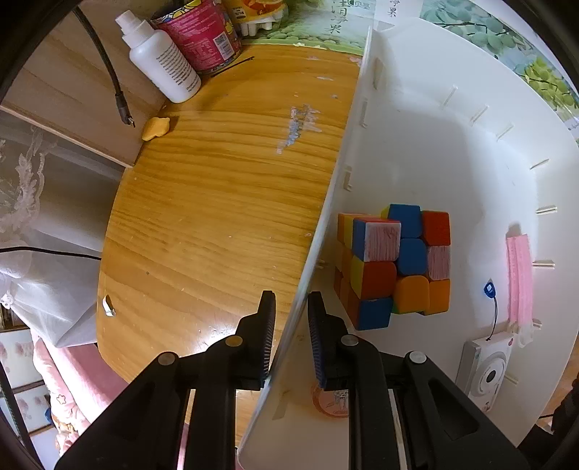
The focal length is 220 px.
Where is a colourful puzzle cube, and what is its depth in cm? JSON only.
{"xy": [376, 237], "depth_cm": 11.5}
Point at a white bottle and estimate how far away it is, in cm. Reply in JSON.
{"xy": [176, 78], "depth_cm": 19.6}
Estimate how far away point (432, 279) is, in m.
0.119
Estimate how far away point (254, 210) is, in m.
0.215
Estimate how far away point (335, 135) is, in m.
0.209
